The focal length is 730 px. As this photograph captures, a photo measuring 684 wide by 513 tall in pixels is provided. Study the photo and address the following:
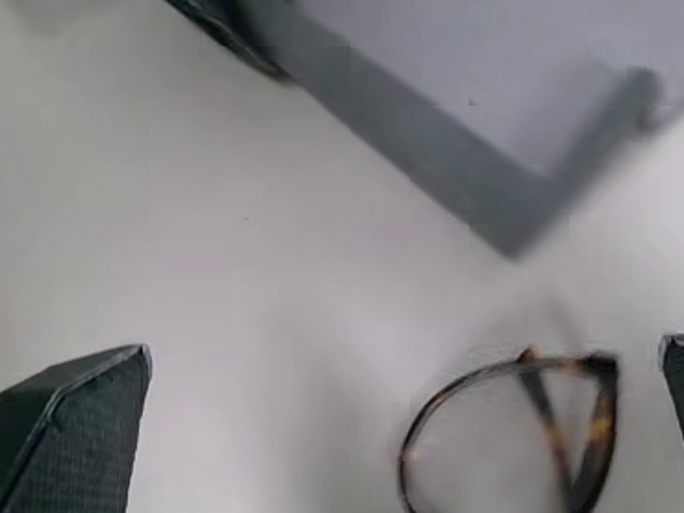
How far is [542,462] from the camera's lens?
6.42 inches

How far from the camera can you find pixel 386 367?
177 millimetres

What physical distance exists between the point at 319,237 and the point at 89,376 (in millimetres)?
121

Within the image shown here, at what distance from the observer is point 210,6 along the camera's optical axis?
21.1cm

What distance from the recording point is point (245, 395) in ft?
0.56

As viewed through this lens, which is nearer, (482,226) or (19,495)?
(19,495)

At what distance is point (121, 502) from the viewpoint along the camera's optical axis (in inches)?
3.40

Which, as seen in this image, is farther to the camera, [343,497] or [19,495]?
[343,497]

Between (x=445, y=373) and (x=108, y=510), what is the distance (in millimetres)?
108

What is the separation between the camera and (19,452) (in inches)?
2.55

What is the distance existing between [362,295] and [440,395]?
0.109 feet

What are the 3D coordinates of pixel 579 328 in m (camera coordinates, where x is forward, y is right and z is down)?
(0.184, 0.060, 0.018)

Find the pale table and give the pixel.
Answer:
(36, 202)

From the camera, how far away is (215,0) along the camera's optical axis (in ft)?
0.69

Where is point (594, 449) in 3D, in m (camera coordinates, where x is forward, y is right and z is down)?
(0.165, 0.058, 0.044)

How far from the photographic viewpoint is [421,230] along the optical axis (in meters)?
0.20

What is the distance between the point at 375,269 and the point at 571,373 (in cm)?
5.6

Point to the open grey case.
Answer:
(499, 52)
